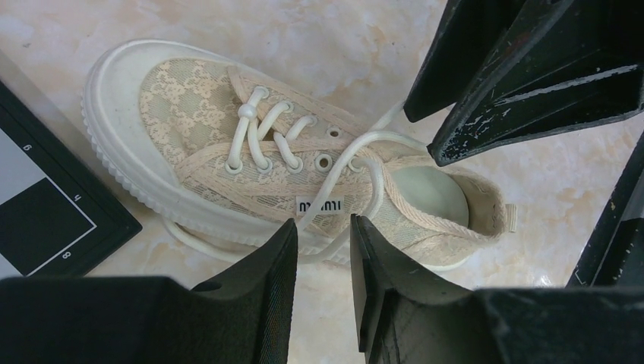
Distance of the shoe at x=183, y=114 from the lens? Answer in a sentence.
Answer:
The z-distance from the camera to the shoe at x=183, y=114 is 17.7 centimetres.
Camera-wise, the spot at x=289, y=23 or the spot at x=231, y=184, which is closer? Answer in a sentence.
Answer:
The spot at x=289, y=23 and the spot at x=231, y=184 differ in depth, and the closer of them is the spot at x=231, y=184.
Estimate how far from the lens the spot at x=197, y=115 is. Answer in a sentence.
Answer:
By my estimate, the spot at x=197, y=115 is 18.1 centimetres from the camera.
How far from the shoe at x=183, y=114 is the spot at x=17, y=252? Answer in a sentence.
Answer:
Measured point to point, the spot at x=17, y=252 and the shoe at x=183, y=114 are 10.1 centimetres apart.
